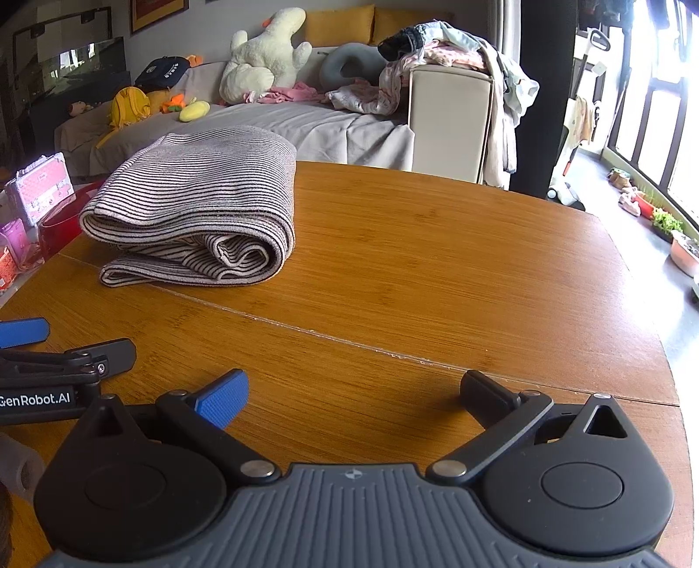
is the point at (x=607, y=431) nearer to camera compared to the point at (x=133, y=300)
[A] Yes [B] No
A
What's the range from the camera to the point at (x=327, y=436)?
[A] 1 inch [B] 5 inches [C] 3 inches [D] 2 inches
B
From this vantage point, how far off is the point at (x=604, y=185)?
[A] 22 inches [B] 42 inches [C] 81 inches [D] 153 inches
C
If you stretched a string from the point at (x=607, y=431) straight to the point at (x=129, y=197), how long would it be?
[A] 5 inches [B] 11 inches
B
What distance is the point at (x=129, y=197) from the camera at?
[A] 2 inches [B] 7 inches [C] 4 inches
B
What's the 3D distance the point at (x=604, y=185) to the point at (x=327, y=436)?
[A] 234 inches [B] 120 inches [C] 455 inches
B
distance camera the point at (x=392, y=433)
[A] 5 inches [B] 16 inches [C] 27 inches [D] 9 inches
A
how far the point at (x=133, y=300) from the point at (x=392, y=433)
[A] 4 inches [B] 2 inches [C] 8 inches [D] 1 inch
C
